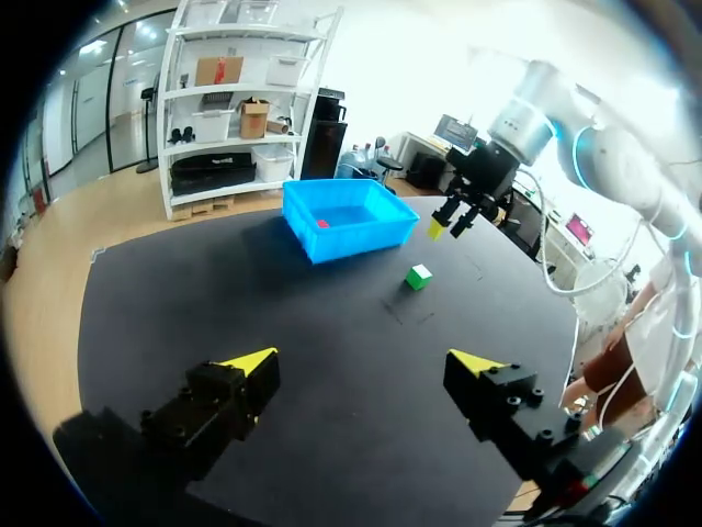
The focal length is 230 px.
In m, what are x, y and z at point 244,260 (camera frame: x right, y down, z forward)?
(-0.186, -0.013, 0.332)

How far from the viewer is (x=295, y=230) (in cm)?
39.8

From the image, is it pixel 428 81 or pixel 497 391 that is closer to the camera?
pixel 497 391

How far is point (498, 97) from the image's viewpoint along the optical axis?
2098 mm

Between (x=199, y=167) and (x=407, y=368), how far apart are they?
1.864 m

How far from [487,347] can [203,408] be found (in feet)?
1.314

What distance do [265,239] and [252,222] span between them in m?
0.062

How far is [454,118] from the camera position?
240.5 centimetres

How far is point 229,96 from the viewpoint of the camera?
1082mm

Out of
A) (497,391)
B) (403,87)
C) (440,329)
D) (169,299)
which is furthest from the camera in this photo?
(403,87)

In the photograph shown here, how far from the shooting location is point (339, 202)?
50.7cm

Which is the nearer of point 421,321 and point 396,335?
point 396,335

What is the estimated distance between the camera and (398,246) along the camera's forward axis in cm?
47.4

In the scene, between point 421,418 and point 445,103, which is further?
point 445,103

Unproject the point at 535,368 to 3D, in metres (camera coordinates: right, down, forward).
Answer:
(0.338, 0.193, 0.322)

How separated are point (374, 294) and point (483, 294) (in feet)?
0.825

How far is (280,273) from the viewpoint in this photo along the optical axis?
0.336 meters

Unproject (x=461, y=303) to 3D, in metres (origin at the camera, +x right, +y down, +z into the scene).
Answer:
(0.185, 0.065, 0.399)

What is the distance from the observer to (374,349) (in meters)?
0.286

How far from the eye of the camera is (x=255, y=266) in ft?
1.088

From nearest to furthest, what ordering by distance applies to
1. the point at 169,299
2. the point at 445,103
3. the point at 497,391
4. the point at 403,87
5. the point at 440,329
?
the point at 497,391, the point at 169,299, the point at 440,329, the point at 403,87, the point at 445,103

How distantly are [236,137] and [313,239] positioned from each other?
1.486 meters

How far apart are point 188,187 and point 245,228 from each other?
4.936 feet
